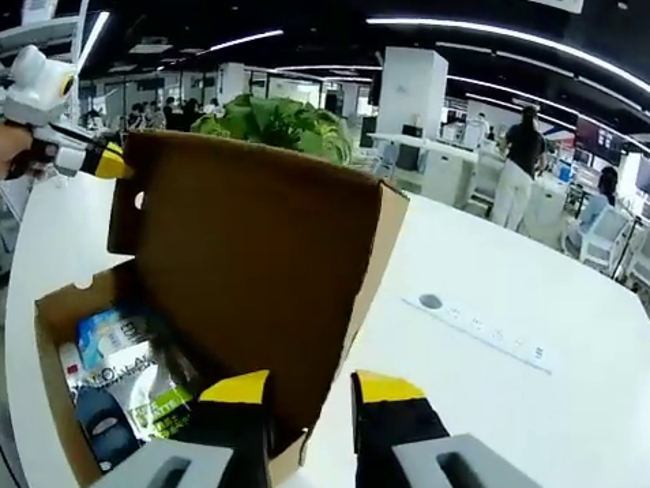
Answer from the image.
How far off is the packages at pixel (132, 376) from whoever took this picture?
Answer:
0.19 m
Which is farther out, pixel (393, 291) or pixel (432, 33)?
Answer:
pixel (432, 33)
I need to know which is nearer the camera, pixel (510, 207) or pixel (483, 52).
Answer:
pixel (510, 207)
